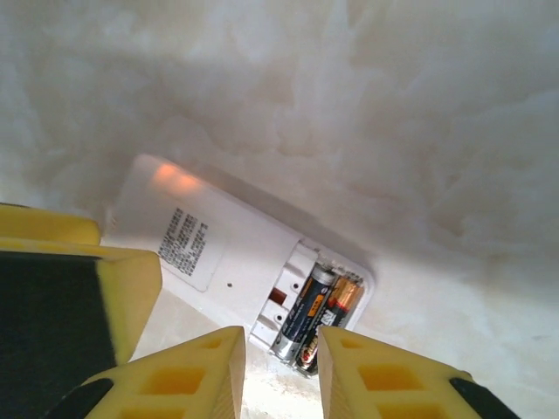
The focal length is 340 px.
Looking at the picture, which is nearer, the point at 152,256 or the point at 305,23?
the point at 152,256

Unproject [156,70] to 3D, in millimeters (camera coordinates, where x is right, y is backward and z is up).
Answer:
(-66, -184, 77)

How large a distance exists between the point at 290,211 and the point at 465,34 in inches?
4.03

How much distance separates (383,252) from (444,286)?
2.7 centimetres

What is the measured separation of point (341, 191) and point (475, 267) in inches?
2.42

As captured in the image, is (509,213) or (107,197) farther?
(107,197)

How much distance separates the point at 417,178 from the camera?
142mm

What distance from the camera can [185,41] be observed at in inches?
7.02

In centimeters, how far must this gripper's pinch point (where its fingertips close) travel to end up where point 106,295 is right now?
5.0

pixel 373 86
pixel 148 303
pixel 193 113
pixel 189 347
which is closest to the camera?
pixel 189 347

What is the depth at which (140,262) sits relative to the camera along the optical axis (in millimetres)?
114

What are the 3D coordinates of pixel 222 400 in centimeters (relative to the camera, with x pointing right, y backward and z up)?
(-1.1, -6.3, -3.5)

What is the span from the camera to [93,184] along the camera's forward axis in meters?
0.20

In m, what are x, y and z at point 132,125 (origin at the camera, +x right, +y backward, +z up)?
(-0.081, -0.188, 0.048)

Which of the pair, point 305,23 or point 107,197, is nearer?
point 305,23

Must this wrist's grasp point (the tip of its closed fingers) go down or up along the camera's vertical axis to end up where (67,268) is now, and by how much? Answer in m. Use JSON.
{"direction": "up", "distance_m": 0.021}

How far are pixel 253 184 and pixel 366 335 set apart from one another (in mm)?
85

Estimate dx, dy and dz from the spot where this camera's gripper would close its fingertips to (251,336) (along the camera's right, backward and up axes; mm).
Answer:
(-13, -55, -18)

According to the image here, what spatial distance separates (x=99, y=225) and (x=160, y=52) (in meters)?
0.10

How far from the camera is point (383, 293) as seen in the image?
0.477ft

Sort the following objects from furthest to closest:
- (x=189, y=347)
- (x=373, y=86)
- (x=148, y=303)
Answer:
(x=373, y=86) → (x=148, y=303) → (x=189, y=347)

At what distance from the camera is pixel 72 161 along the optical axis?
202 mm

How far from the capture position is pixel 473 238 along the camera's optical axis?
135 mm

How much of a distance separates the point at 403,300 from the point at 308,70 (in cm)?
11.0

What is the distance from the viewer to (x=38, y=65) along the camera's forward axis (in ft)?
0.70

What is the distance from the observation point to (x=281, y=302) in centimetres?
14.3

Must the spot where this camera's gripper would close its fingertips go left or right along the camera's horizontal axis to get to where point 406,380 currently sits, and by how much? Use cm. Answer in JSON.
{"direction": "right", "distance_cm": 2.5}
